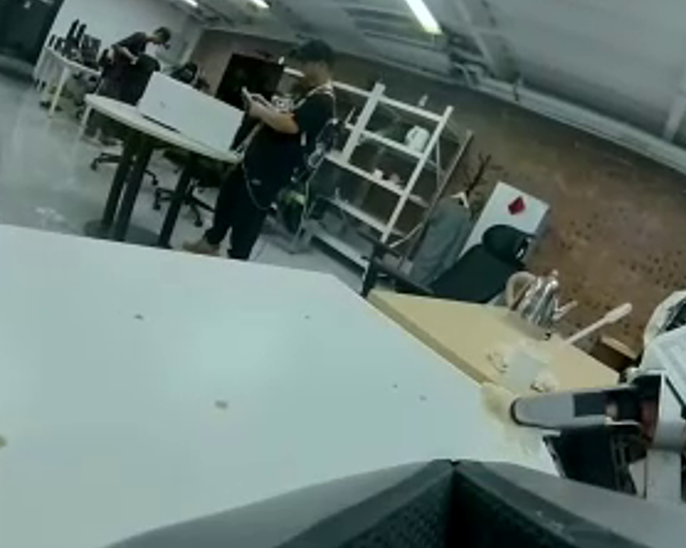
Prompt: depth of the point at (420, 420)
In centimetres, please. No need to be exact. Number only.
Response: 39

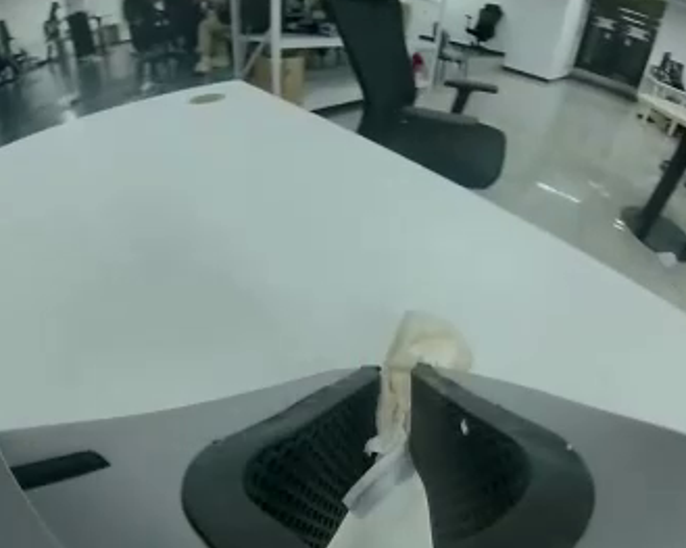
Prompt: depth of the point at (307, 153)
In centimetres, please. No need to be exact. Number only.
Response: 31

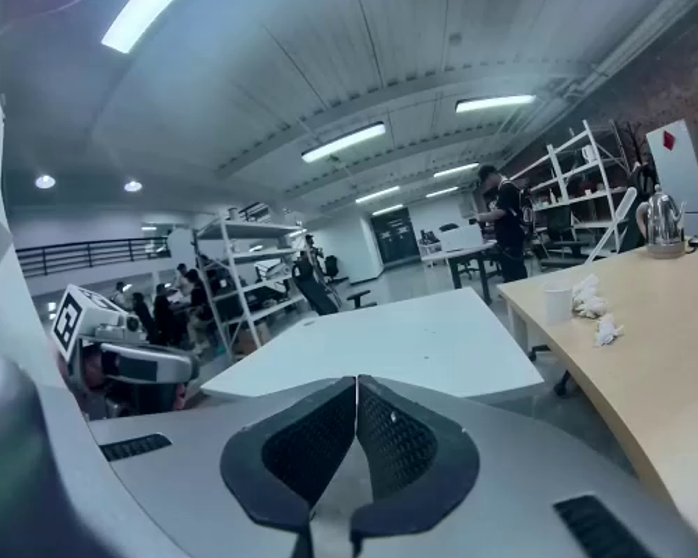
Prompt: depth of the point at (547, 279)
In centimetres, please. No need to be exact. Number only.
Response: 55

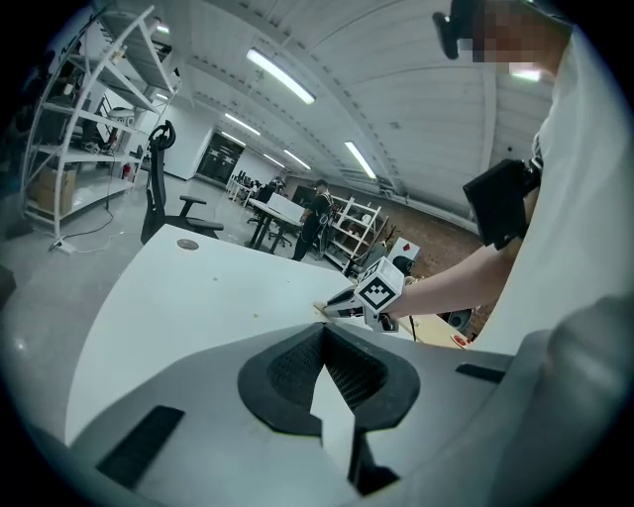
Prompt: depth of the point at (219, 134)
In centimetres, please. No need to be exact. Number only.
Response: 438

